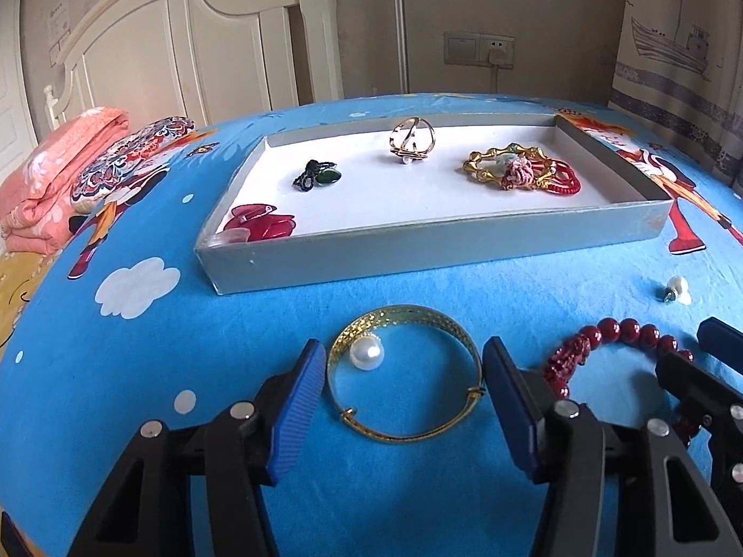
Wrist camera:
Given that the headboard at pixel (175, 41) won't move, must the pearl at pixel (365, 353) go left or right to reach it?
Left.
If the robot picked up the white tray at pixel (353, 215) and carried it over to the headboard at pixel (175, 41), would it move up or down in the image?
Up.
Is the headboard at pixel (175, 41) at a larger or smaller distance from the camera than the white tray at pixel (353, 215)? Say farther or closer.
Farther.
